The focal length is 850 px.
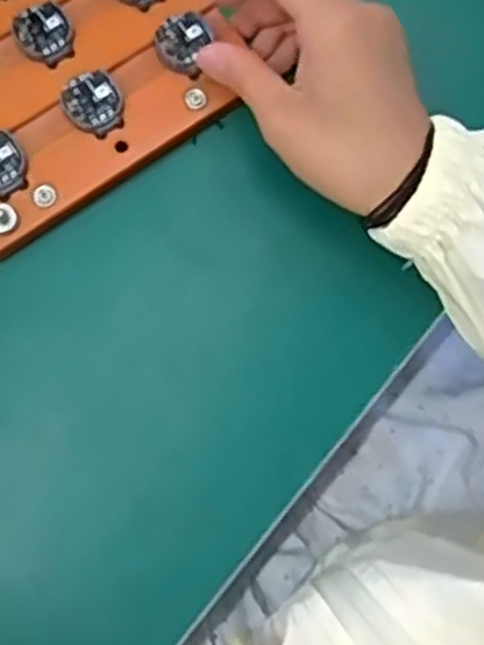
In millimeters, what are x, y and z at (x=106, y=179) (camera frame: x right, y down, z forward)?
(-60, -63, 371)

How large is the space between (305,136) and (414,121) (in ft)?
0.144

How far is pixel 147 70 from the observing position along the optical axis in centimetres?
37.1

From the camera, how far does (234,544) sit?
1.264 feet

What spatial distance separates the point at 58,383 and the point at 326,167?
150 millimetres

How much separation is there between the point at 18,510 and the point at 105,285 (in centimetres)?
10.1

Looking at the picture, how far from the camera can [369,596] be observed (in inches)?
11.09

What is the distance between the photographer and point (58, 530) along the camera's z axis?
0.373 m

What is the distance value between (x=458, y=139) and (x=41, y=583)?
0.251 meters

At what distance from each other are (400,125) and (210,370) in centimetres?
13.9

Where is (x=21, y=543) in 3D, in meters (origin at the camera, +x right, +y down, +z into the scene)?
(-0.092, 0.090, 0.368)

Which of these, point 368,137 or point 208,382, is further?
point 208,382

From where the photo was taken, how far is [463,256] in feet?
1.124

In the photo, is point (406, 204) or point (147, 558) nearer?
point (406, 204)

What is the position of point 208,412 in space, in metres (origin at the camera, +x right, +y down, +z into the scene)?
(-0.015, 0.039, 0.389)

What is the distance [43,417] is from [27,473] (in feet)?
0.078

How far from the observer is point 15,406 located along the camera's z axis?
374 mm

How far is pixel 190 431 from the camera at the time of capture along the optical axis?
0.388 meters

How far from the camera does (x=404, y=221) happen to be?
33.7cm

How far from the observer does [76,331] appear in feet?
1.252
